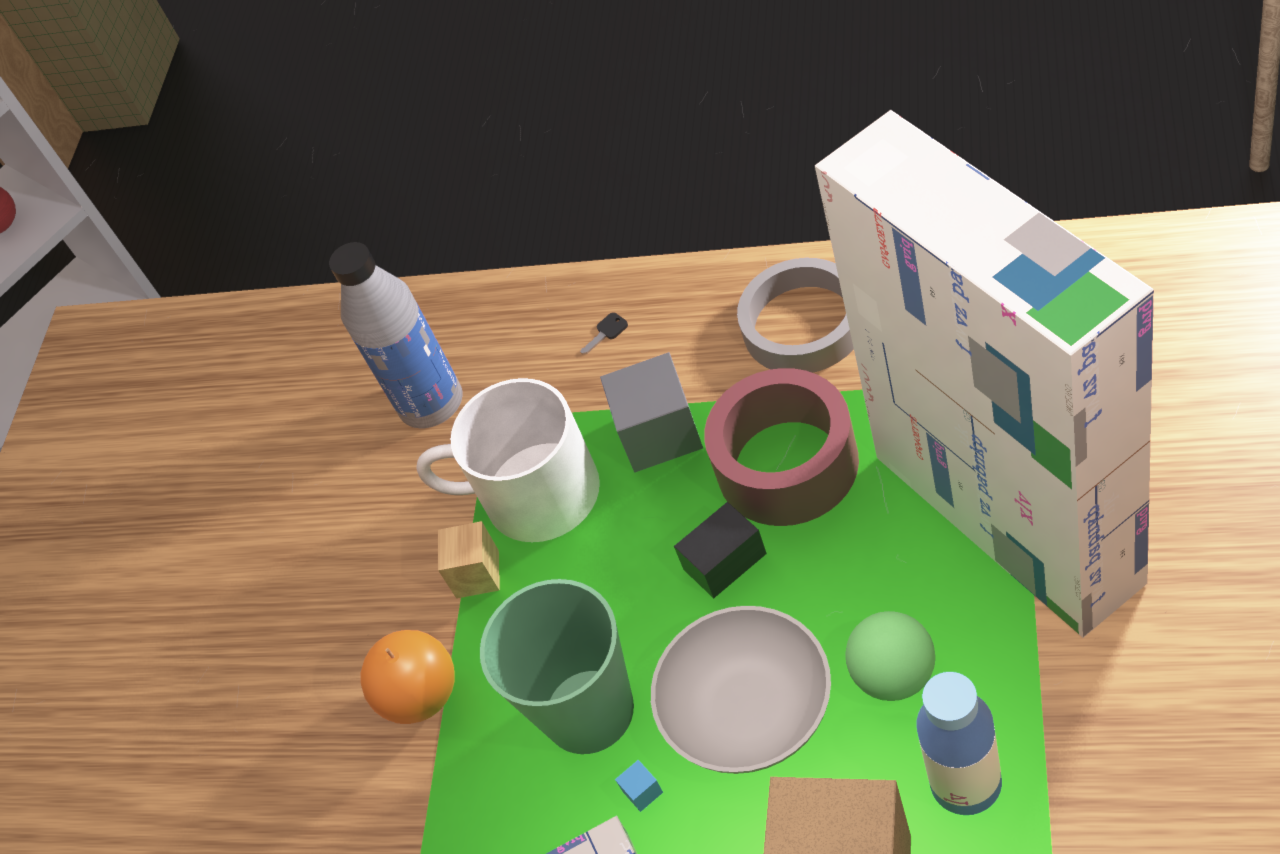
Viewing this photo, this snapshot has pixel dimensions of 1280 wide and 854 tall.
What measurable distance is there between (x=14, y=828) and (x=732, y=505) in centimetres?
55.7

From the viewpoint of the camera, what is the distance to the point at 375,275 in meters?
1.178

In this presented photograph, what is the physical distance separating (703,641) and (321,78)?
2243 mm

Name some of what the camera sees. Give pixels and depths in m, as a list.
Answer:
- mug (513,446): 1.237 m
- cube (651,412): 1.172 m

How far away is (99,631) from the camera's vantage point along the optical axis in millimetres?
1245

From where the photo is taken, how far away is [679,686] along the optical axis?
3.563 feet

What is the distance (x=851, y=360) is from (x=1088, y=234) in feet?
0.676

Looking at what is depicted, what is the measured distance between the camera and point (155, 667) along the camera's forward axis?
121.4 centimetres

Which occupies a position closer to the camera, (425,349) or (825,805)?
(825,805)

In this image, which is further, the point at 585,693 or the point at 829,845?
the point at 585,693

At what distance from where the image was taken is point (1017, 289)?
0.849 meters

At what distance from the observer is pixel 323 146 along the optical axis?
297.5 centimetres

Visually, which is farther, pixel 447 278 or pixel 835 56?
pixel 835 56

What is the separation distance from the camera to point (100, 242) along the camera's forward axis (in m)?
2.731

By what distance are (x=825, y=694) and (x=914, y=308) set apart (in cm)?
25.8

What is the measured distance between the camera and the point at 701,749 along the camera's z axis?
3.472 ft

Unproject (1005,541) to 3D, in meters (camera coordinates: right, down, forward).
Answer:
(0.236, 0.074, 1.060)

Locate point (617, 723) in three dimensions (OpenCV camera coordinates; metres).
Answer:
(-0.015, 0.193, 1.071)
